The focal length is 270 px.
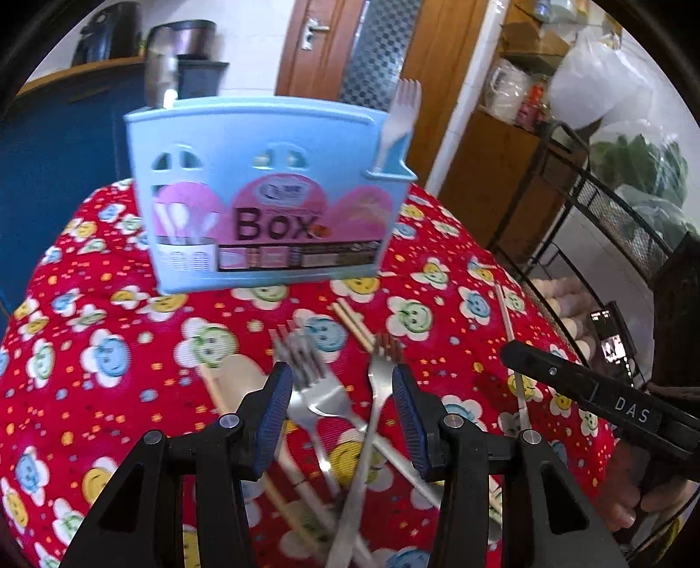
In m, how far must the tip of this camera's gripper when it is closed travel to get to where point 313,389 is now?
0.04

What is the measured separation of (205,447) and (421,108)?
57.42 inches

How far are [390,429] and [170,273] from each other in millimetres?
183

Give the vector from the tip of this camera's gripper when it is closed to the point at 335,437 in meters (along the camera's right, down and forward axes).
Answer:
(-0.005, 0.042, 0.006)

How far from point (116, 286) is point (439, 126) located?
4.756 ft

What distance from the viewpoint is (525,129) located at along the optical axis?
2.242 ft

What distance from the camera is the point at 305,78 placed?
932 mm

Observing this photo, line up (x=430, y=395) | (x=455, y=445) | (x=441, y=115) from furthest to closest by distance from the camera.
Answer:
(x=441, y=115) > (x=430, y=395) > (x=455, y=445)

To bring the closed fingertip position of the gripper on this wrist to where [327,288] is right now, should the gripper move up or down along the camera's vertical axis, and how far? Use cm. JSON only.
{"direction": "up", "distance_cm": 4.3}

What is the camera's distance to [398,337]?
7.70 inches

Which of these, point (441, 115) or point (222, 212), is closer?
point (222, 212)

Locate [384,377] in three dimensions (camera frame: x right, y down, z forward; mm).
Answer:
(25, 49, 162)

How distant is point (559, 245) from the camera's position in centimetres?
51.5

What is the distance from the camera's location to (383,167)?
0.19m

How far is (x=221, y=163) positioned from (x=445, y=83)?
1.40 metres

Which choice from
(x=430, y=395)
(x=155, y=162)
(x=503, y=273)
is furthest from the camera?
(x=503, y=273)

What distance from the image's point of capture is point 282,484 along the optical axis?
10.9 centimetres

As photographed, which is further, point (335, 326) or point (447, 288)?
point (447, 288)

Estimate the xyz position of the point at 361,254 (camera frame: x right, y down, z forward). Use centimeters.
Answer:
(1.3, -3.5, 20.7)

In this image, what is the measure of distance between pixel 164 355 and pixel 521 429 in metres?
0.25

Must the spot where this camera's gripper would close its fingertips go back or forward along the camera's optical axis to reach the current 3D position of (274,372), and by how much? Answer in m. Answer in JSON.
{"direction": "back", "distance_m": 0.019}

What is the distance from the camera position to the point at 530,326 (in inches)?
9.24

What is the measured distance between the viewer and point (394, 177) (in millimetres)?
163

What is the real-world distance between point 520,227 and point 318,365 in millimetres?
820

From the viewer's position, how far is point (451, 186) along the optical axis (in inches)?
45.39

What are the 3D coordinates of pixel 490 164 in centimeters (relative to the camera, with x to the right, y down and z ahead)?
(57.1, -52.8, 84.9)
